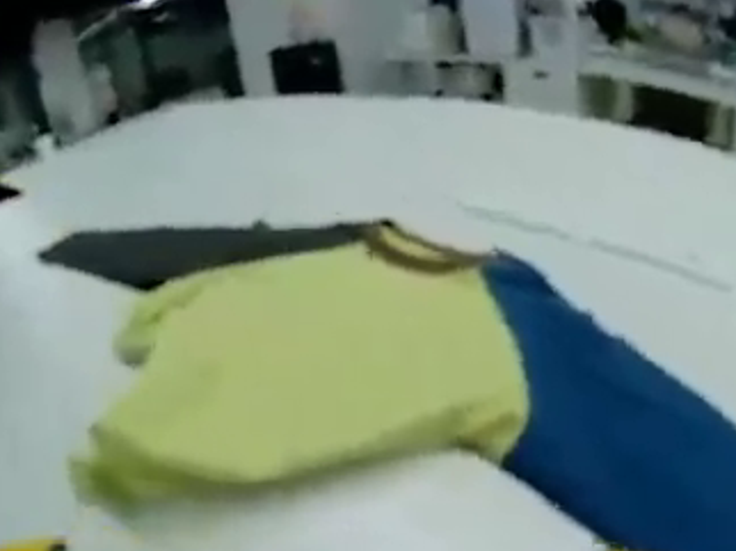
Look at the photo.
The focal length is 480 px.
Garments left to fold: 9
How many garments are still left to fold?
There are 9 garments left to fold.

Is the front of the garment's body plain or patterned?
The front looks plain, with no print or pattern visible.

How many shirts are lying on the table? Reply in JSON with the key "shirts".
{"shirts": 1}

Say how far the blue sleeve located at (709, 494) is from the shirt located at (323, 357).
About 9.8 inches

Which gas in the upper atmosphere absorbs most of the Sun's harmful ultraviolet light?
Ozone

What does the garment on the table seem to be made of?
It seems to be made of soft fabric.

